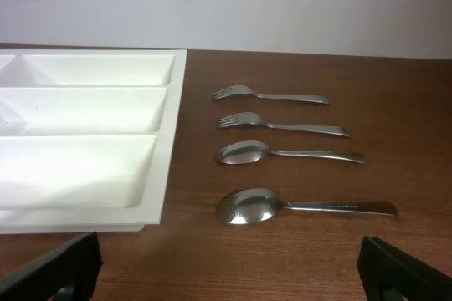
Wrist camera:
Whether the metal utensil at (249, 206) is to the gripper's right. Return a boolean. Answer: true
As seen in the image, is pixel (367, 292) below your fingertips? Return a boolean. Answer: True.
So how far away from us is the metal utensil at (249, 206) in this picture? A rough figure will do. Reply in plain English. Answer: 27 centimeters or so.
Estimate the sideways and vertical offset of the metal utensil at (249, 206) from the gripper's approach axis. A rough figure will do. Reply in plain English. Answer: The gripper should go 2 centimeters to the right and 10 centimeters down.
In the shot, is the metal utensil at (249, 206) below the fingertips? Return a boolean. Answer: False.
